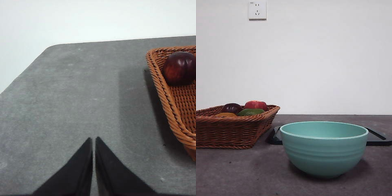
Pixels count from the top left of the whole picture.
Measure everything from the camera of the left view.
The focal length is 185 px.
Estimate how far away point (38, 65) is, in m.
0.58
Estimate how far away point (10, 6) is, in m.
0.69
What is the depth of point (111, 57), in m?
0.57
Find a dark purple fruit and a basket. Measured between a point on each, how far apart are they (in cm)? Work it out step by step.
Dark purple fruit: pixel (180, 67), depth ~ 33.9 cm
Basket: pixel (183, 106), depth ~ 31.5 cm
Gap across the image ~ 6.9 cm
Depth gap = 33.9 - 31.5 = 2.4 cm
Distance = sqrt(gap across the image**2 + depth gap**2) = sqrt(6.9**2 + 2.4**2) = 7.3 cm
